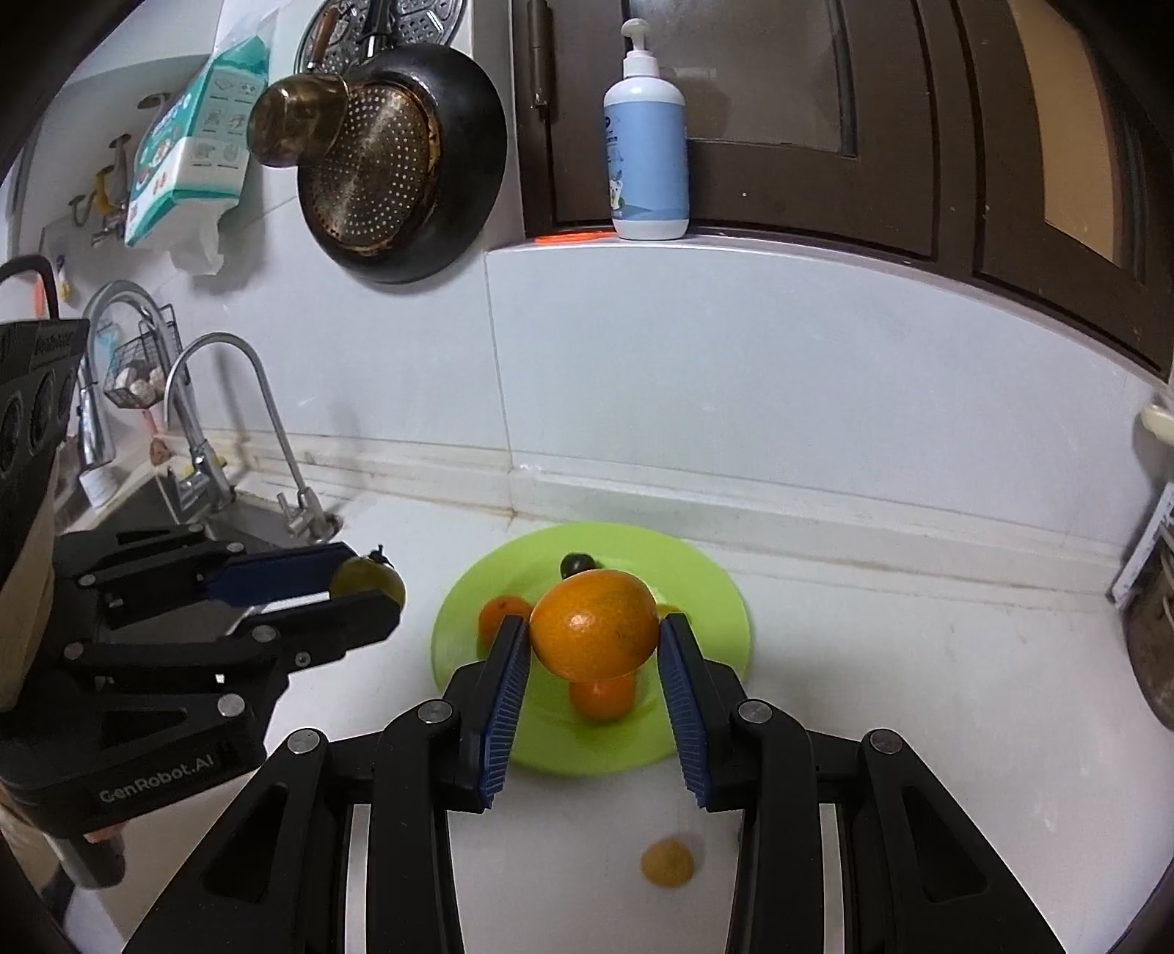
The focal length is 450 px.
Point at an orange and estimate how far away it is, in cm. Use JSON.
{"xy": [595, 635], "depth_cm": 10.7}
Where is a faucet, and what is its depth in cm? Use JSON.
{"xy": [273, 410], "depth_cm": 35.5}
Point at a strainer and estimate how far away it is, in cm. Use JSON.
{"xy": [375, 169], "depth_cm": 24.3}
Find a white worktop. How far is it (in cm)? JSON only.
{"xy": [918, 698], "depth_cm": 23.5}
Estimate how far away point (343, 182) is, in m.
0.253
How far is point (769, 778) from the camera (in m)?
0.057
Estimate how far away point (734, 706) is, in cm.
7.7
